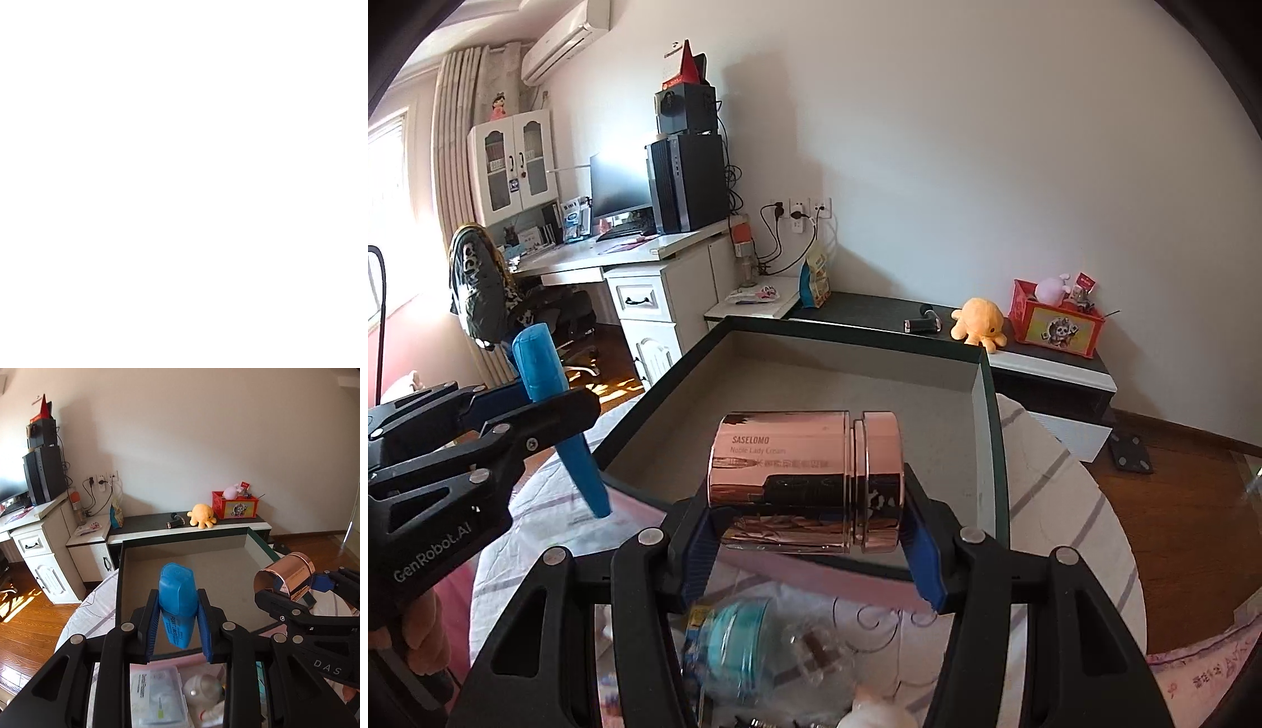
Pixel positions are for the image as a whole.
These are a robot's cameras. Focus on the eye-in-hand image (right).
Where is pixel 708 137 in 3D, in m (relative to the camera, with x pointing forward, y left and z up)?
(0.992, 0.374, 0.904)

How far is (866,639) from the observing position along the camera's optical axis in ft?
0.520

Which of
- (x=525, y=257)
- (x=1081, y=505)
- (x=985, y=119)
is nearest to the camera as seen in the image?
(x=1081, y=505)

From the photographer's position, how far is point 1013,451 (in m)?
0.265

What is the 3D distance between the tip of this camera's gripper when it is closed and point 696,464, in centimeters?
17.3

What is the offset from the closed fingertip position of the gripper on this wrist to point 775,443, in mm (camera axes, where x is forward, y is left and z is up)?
(-32, 11, 19)

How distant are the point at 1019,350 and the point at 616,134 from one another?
2086 millimetres

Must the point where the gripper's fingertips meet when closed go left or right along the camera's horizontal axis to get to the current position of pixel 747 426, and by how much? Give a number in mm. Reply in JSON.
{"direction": "left", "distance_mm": 20}

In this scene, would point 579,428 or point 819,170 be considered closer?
point 579,428

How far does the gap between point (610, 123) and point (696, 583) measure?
6.889 ft

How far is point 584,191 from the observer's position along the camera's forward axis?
59.55 inches

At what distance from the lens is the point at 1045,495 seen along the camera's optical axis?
221mm

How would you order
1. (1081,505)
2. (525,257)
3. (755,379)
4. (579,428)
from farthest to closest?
(525,257) → (755,379) → (1081,505) → (579,428)

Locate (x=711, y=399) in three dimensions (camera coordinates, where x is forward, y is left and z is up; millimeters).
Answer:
(339, 99, -15)

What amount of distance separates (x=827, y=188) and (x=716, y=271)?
0.521m

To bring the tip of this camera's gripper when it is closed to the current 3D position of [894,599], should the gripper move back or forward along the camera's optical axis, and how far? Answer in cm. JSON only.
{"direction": "forward", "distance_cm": 3.2}

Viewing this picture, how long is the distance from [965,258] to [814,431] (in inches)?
49.73

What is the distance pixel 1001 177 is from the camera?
2.951ft

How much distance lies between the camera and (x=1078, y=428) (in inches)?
35.40

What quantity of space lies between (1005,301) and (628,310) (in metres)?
1.405

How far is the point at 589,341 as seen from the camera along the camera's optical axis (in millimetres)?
1797

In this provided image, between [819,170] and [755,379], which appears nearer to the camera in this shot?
[755,379]

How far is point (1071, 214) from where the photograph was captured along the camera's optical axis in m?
0.857

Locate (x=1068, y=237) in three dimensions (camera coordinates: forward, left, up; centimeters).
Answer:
(91.0, -94.8, 53.2)

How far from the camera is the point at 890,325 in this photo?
3.659 feet

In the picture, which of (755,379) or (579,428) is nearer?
(579,428)

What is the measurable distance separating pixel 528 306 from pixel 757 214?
1191 mm
